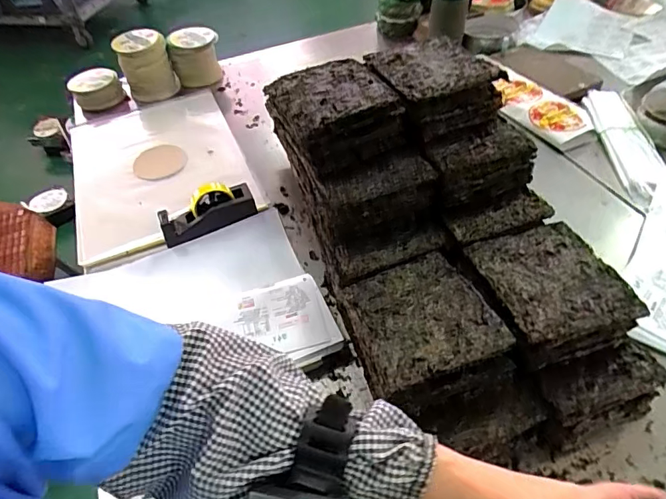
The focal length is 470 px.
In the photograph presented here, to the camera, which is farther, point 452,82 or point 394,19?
point 394,19

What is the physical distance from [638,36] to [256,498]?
1.635 m

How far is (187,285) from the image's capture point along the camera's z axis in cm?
94.1

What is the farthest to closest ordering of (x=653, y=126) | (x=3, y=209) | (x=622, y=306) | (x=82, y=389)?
(x=3, y=209) > (x=653, y=126) > (x=622, y=306) > (x=82, y=389)

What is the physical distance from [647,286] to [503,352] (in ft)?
1.258

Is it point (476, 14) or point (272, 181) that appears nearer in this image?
point (272, 181)

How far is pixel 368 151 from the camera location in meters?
0.774

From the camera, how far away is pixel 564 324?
64.0 centimetres

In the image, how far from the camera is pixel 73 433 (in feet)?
0.826

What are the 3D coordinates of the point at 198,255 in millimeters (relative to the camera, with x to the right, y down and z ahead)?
(-272, 11, 945)

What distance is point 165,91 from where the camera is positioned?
54.98 inches

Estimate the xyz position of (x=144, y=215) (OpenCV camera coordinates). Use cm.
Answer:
(-44.4, -7.9, 109.4)

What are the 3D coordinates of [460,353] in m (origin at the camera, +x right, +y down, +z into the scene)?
(0.163, 0.134, 0.619)

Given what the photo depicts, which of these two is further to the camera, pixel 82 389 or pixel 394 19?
pixel 394 19

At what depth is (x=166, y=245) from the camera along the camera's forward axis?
981mm

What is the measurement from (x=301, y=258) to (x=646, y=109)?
846 millimetres

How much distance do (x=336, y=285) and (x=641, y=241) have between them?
58.4 cm

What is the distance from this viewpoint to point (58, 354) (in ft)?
0.825

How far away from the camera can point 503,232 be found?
766mm

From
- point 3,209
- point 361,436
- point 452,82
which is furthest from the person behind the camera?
point 3,209

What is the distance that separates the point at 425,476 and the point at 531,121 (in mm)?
1036

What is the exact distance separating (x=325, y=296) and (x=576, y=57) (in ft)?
3.567

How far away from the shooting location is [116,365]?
27.8 cm
